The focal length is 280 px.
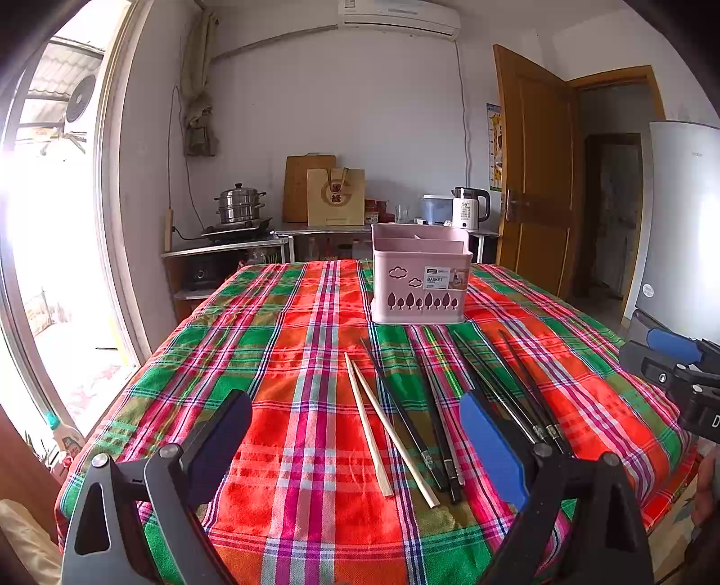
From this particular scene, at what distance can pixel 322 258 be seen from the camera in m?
1.64

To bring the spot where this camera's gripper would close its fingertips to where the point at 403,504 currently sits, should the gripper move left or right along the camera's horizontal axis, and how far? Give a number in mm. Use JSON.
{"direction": "right", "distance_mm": 32}

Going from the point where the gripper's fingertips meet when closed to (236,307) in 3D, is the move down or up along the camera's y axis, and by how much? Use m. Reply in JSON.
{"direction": "up", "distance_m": 0.048}

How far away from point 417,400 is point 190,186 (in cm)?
193.8

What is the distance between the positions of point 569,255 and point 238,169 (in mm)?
2340

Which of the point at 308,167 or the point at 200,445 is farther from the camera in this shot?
the point at 308,167

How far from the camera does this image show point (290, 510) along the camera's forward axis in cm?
14.8

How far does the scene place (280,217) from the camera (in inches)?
64.90

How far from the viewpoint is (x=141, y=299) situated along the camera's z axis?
106.7 centimetres

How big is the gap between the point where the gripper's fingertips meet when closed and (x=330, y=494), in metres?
0.10

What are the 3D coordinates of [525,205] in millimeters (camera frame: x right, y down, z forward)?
(974, -631, 1294)

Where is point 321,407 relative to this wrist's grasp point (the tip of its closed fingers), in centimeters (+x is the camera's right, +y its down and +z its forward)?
(-3.3, 5.2, 12.0)

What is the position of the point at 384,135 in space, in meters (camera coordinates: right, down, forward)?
(0.173, -1.143, 1.491)

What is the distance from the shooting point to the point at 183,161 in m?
1.23

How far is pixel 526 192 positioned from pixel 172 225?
6.555 ft

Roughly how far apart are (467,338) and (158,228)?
1.51m

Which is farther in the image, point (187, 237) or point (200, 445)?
point (187, 237)

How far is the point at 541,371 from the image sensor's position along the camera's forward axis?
28.6 cm

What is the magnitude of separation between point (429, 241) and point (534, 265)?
1478 mm

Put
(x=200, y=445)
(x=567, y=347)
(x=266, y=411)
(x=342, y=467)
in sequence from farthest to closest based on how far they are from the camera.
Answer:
1. (x=567, y=347)
2. (x=266, y=411)
3. (x=342, y=467)
4. (x=200, y=445)

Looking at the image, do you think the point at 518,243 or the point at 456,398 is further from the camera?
the point at 518,243

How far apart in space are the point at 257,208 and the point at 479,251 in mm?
1256

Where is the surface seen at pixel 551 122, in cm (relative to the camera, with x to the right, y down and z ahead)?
(122.7, -121.4, 108.3)

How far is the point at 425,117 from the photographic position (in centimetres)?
144.0

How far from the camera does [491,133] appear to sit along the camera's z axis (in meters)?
1.48

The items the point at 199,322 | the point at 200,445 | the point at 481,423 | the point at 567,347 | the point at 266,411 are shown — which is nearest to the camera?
the point at 200,445

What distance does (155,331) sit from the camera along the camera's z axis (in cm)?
119.5
